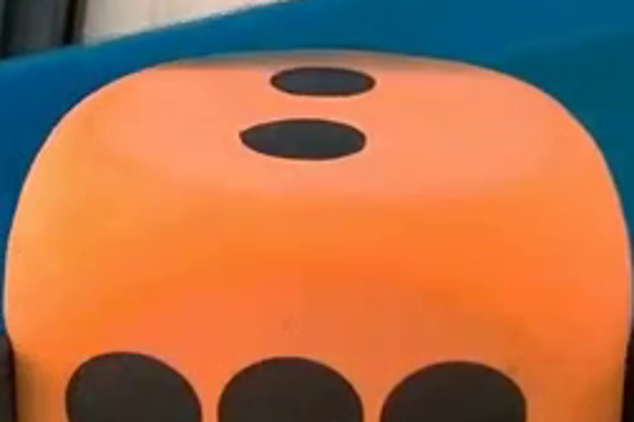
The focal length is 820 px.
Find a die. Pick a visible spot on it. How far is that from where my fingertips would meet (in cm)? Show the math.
Where the fingertips would meet: pixel (303, 354), depth ≈ 11.0 cm
Die: pixel (318, 290), depth ≈ 9.0 cm
Forward = object depth - fingertip depth = 9.0 - 11.0 = -2.0 cm
Right of the fingertips ≈ 0.0 cm
Down from the fingertips ≈ -1.0 cm
Distance = √(forward² + right² + down²) = √((-2.0)² + 0.0² + (-1.0)²) = 2.2 cm
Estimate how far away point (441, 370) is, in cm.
9.0
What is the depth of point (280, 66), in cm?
12.1
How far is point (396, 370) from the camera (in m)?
0.091
